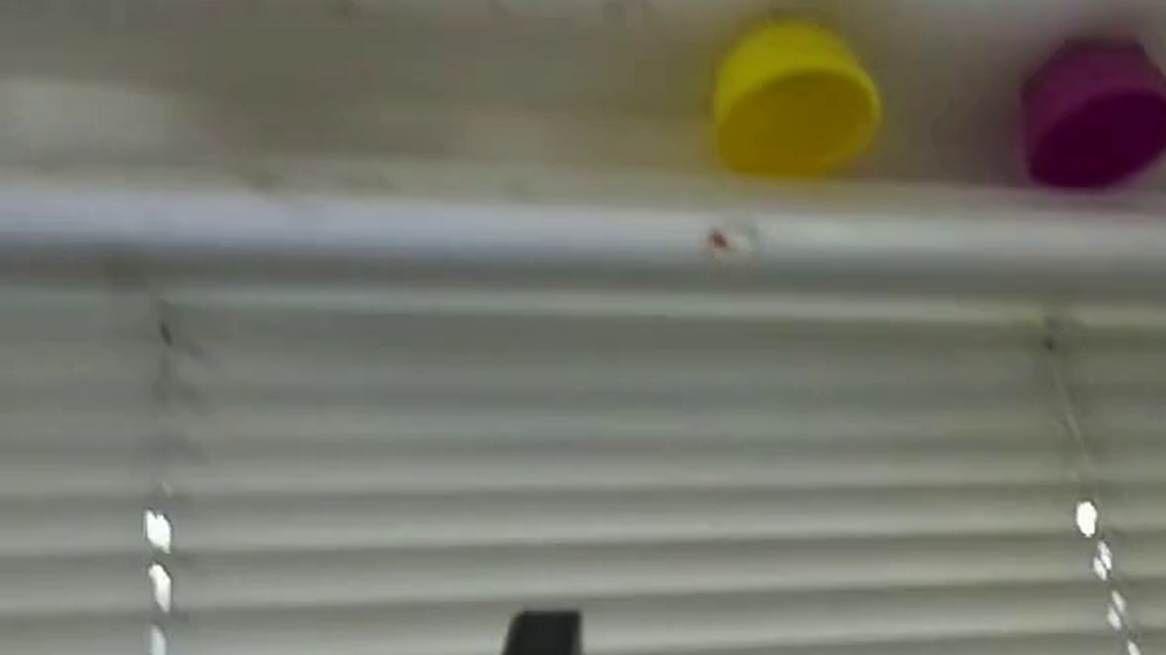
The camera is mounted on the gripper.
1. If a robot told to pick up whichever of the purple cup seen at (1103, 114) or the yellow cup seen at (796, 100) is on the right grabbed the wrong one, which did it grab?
the yellow cup
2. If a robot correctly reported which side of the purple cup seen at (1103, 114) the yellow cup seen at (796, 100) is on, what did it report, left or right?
left
